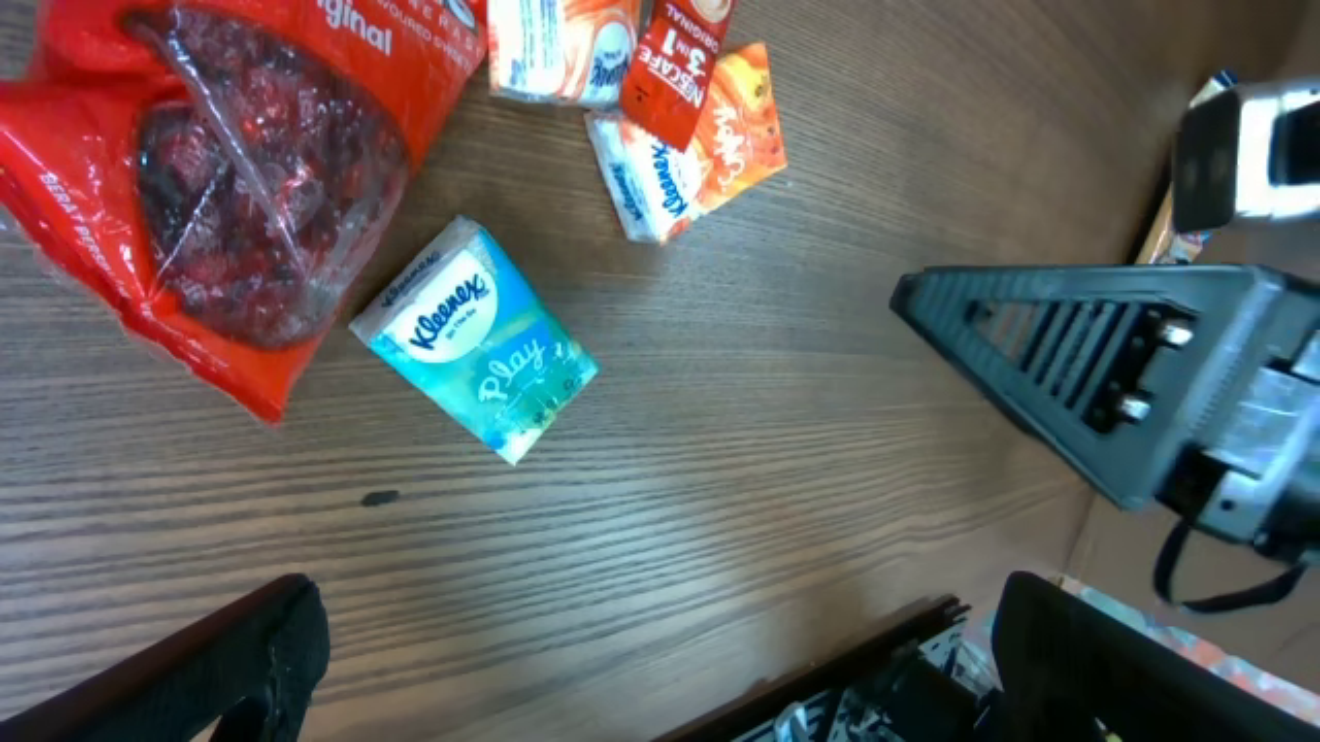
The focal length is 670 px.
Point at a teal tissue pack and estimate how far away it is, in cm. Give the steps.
Pixel: (479, 339)
Opposite edges: (406, 268), (556, 413)
Size in the image = sqrt((556 - 406)^2 + (413 - 268)^2) = 209 px
Physical size ≈ 7.2 cm
Depth = focal length * physical size / size in the image = 670 * 7.2 / 209 = 23.1 cm
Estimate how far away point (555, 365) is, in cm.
23.8
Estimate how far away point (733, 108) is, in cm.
24.8
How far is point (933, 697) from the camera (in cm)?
55.3
